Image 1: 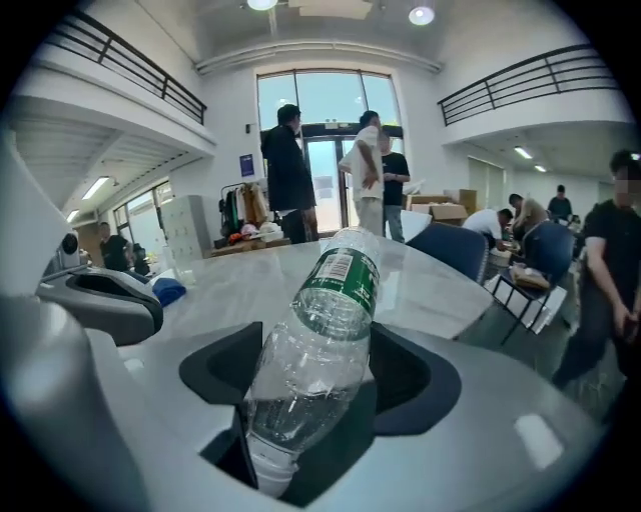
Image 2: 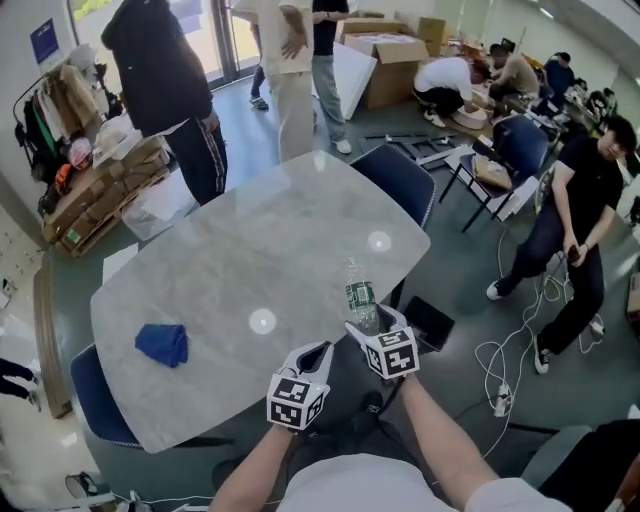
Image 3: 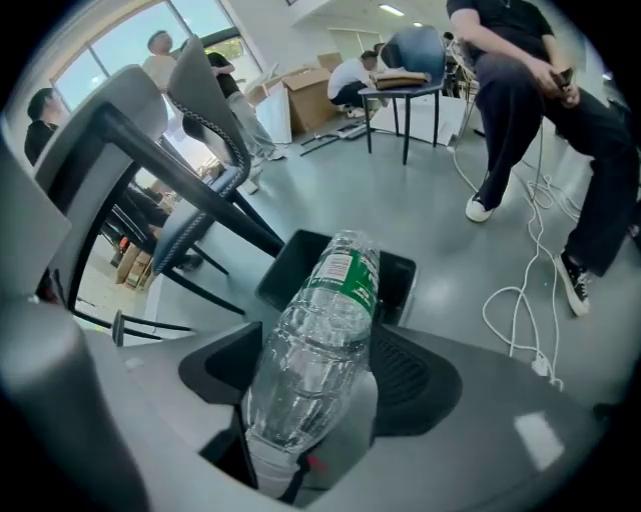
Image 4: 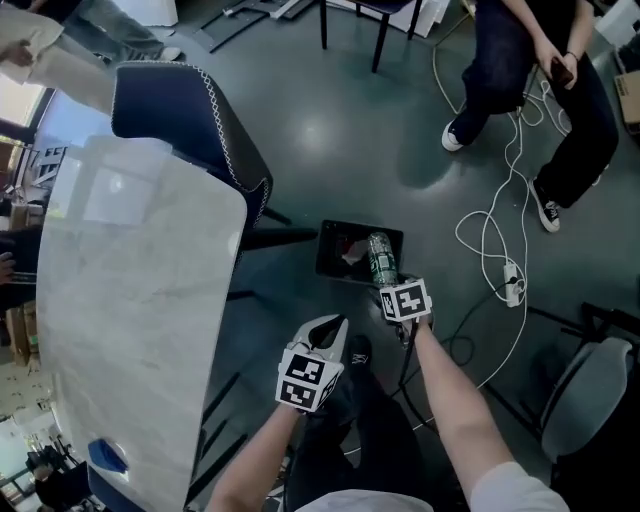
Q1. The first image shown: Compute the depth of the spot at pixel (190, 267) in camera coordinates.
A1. 0.60 metres.

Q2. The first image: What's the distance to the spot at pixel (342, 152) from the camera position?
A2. Depth: 3.07 metres.

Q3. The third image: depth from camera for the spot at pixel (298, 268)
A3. It's 0.36 metres away.

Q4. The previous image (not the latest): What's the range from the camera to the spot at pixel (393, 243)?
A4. 0.54 metres.

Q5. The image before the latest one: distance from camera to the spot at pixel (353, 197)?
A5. I'd say 0.75 metres.

